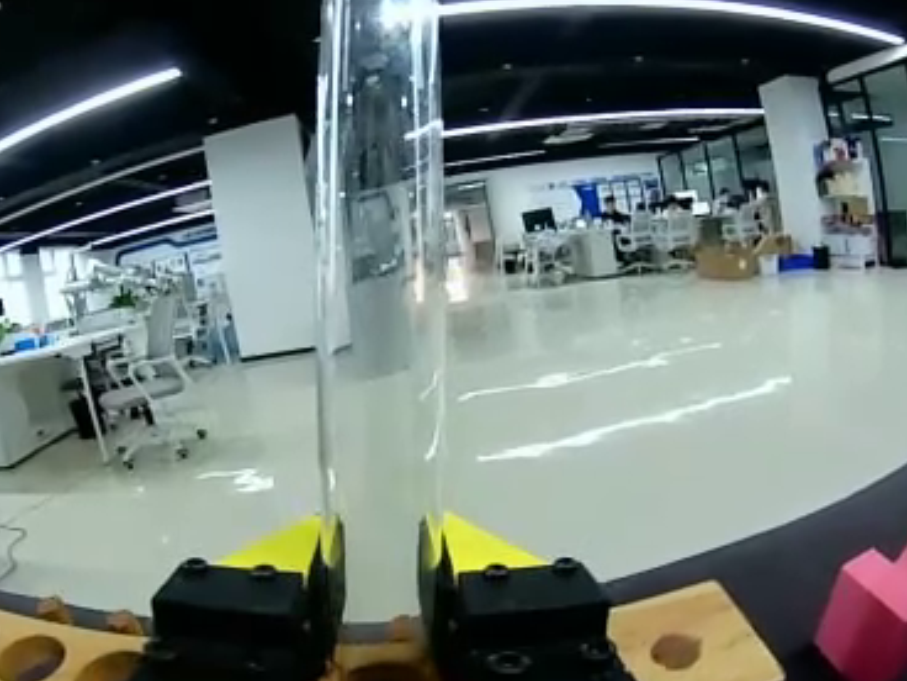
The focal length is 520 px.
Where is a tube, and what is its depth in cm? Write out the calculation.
Position in the image: (383, 176)
Edge pixels: (319, 266), (444, 266)
Apparent size = 444 - 319 = 125 px
Physical size ~ 2.0 cm
Distance = focal length * physical size / apparent size = 520 * 2.0 / 125 = 8.3 cm
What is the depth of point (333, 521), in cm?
8.6
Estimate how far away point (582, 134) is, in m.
5.361
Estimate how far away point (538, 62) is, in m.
4.404
